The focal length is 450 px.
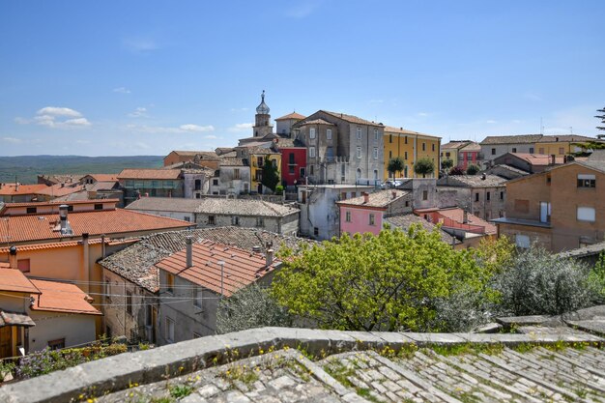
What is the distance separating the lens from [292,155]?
60688 mm

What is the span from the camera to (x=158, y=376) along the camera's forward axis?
4645mm

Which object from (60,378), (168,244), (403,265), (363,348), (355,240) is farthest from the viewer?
(168,244)

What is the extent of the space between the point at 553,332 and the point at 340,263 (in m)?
5.16

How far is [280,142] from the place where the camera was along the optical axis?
6138cm

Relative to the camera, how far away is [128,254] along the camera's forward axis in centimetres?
2342

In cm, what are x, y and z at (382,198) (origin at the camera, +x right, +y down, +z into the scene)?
(688, -25, 3922)

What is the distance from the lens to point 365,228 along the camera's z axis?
39688mm

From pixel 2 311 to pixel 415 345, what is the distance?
45.1ft

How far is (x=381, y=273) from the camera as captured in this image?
1138 cm

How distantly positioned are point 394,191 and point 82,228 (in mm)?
24564

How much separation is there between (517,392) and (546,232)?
28.5 metres

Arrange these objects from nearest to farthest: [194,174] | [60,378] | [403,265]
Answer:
[60,378]
[403,265]
[194,174]

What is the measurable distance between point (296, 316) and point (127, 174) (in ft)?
185

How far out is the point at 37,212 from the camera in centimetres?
3064

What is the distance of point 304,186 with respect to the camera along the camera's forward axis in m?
54.3

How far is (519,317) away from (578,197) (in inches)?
949

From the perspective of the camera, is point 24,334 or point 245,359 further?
point 24,334

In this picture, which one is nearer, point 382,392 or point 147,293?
point 382,392

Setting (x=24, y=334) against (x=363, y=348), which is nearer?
(x=363, y=348)

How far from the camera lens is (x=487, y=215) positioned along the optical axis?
48875 millimetres

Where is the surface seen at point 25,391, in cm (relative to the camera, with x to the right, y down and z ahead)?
(-242, 166, 396)

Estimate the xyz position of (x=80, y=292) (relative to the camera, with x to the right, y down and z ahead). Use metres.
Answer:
(-9.83, 4.03, 20.14)
